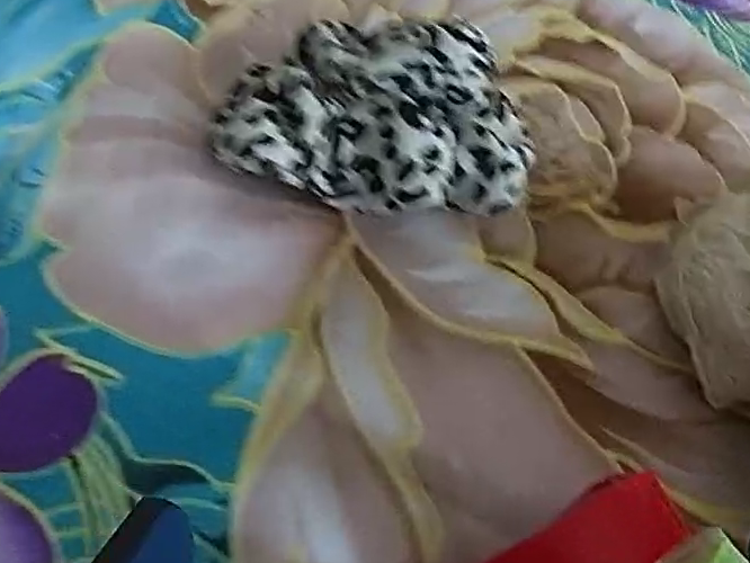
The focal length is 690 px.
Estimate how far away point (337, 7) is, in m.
0.215
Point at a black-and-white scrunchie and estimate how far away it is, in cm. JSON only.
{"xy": [391, 118], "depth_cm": 15.8}
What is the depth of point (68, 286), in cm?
14.8
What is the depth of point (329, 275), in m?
0.170
